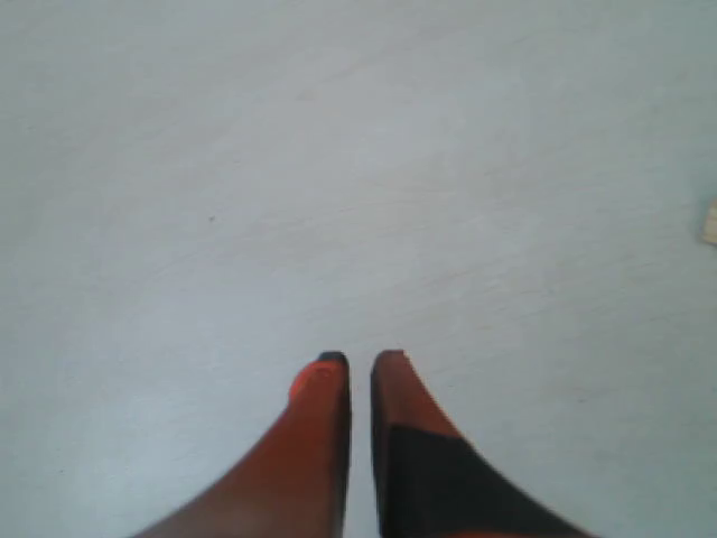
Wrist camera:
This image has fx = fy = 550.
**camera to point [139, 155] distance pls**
Approximately 30.7 centimetres.

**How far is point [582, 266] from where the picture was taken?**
Approximately 22.8 centimetres.

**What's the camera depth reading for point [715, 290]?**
Approximately 21.2 centimetres.

